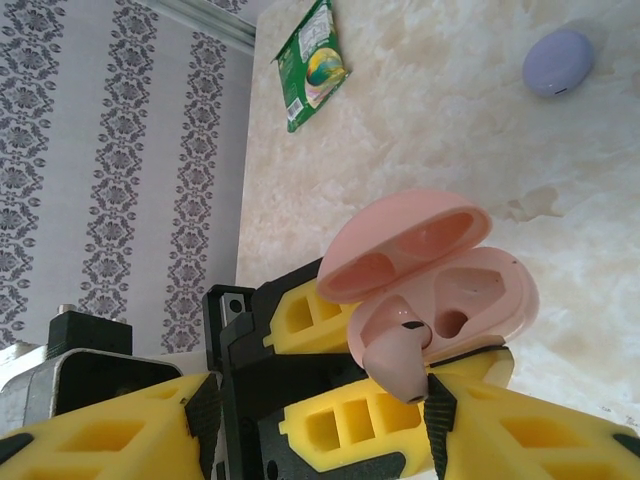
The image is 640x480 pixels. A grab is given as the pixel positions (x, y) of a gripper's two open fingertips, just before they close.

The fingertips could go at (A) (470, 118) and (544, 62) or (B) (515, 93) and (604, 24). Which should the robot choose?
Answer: B

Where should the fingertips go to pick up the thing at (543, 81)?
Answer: [[522, 101], [604, 29]]

